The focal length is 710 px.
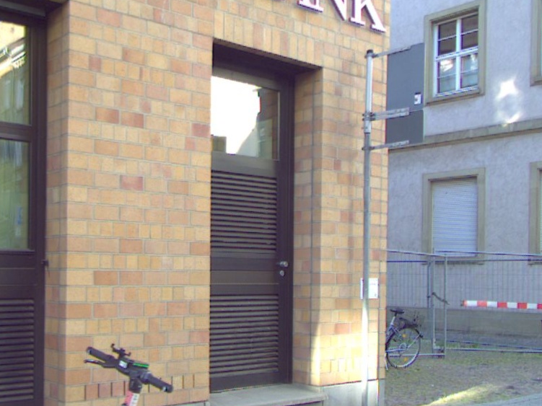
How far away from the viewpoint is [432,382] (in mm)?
10566

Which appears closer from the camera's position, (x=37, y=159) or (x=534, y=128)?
(x=37, y=159)

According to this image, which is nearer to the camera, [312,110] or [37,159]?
[37,159]

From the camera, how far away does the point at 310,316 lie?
7459 mm

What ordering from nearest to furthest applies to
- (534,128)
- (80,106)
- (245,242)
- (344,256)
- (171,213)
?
(80,106), (171,213), (245,242), (344,256), (534,128)

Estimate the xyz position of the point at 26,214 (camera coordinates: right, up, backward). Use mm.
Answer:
(-1949, -71, -5477)

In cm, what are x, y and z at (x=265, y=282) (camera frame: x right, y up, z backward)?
(-8, -80, -754)

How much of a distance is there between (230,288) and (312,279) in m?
0.90

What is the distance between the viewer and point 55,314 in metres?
5.23

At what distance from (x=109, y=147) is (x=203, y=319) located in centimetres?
201

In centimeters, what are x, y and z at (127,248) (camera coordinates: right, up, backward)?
(-117, -35, -574)

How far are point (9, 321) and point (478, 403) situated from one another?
6.02m

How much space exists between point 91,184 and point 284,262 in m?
2.75

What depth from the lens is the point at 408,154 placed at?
70.4 ft

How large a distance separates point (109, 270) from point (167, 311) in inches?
27.5

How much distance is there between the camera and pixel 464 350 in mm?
14654

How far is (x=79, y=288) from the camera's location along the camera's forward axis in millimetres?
5366

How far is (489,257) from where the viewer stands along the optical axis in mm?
19741

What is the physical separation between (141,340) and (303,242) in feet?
7.59

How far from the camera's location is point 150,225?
233 inches

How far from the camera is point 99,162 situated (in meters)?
5.57

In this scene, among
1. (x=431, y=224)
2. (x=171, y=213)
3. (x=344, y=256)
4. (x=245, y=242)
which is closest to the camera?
(x=171, y=213)
